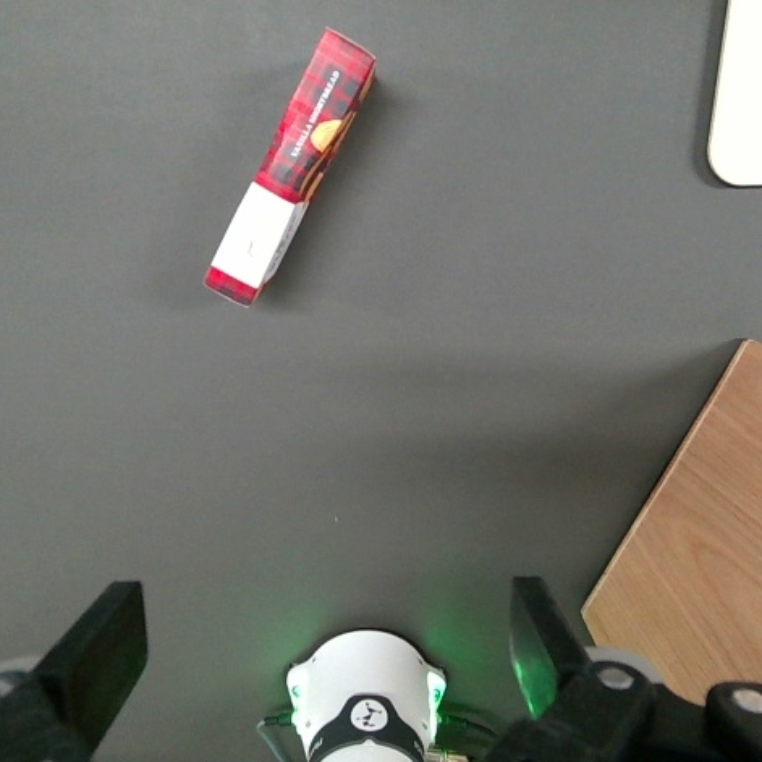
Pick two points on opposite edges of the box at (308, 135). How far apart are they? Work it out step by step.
True size ≈ 20.7 cm
Opposite edges: (228, 296), (354, 44)
Size in pixels = √((354 − 228)² + (296 − 44)²) = 282 px
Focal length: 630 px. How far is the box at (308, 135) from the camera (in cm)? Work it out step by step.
Distance from the camera = focal length × true size ÷ size in pixels = 630 × 20.7 ÷ 282 = 46.2 cm
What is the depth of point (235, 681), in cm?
74.7
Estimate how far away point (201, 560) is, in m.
0.69
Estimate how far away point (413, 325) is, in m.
0.61
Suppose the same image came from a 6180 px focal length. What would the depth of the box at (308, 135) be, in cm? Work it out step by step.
Distance from the camera = focal length × true size ÷ size in pixels = 6180 × 20.7 ÷ 282 = 453.6 cm
